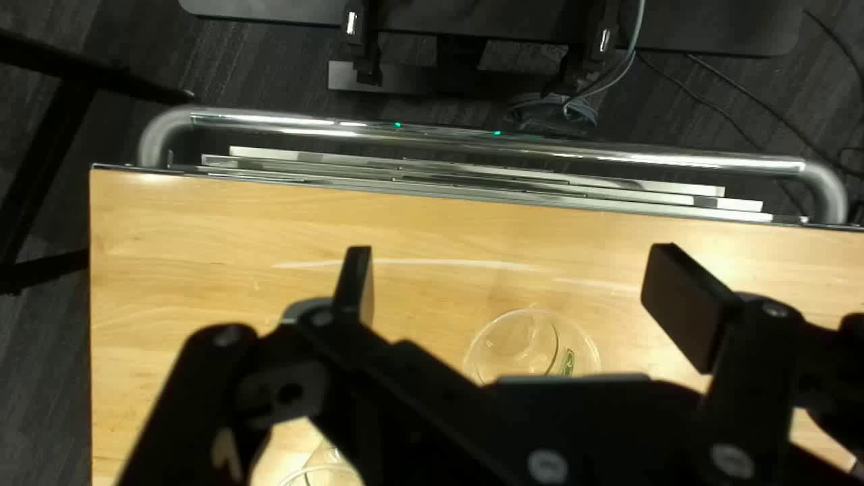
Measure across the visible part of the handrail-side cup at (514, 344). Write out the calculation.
True size ≈ 11.0 cm
Edge pixels: (469, 348), (590, 338)
Size in pixels = √((590 - 469)² + (348 - 338)²) = 121 px
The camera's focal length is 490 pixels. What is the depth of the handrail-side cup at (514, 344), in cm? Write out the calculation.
Distance = focal length × true size / size in pixels = 490 × 11.0 / 121 = 44.5 cm
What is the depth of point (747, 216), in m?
0.44
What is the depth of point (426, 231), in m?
0.43
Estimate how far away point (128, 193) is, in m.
0.43
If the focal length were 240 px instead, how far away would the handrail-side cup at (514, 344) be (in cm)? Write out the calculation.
Distance = focal length × true size / size in pixels = 240 × 11.0 / 121 = 21.8 cm
